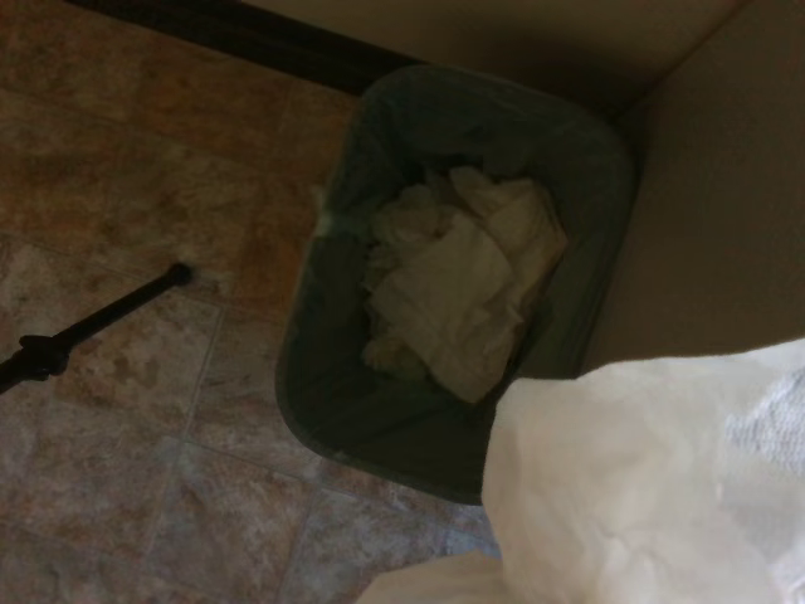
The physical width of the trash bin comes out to 0.263 m.
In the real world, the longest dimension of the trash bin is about 0.372 m.
